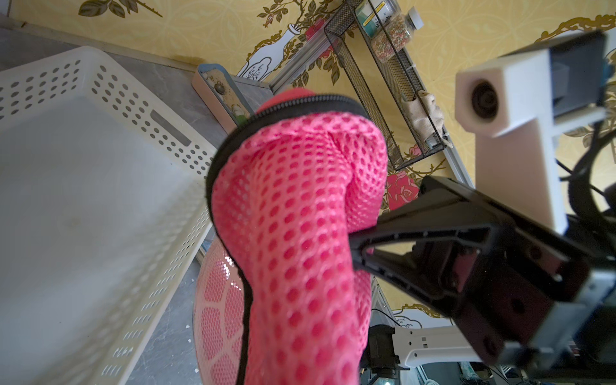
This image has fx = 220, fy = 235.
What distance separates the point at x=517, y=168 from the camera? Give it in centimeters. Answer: 11.5 cm
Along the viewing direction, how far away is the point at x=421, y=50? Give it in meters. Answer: 0.613 m
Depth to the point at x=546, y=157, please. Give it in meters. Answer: 0.102 m
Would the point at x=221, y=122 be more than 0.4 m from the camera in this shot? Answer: Yes
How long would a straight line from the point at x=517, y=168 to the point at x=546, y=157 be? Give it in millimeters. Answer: 14 mm
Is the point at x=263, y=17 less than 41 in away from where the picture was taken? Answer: Yes
